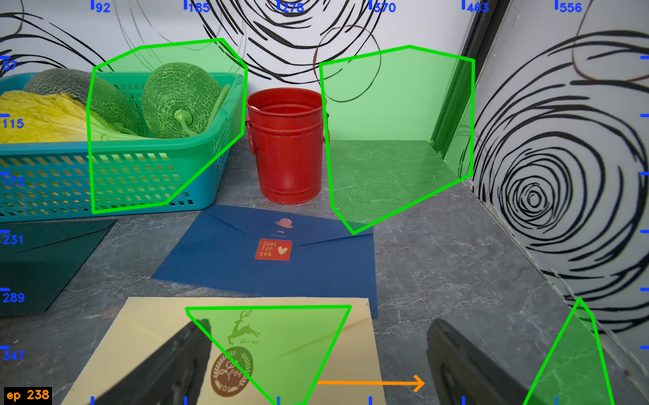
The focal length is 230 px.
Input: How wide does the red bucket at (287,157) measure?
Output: About 9.0 centimetres.
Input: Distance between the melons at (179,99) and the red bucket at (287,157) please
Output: About 17.3 centimetres.
